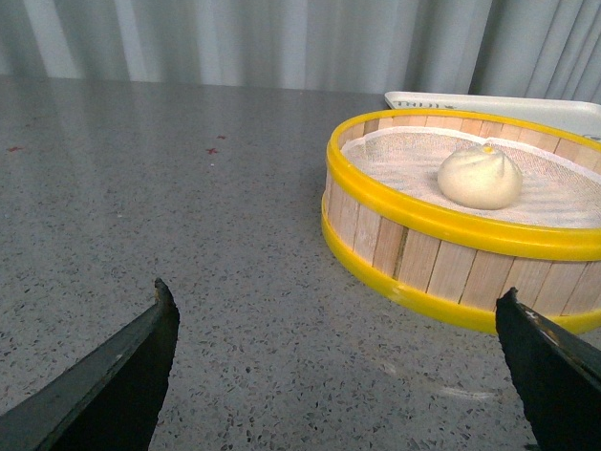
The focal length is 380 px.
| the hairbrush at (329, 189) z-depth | not visible |
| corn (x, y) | not visible |
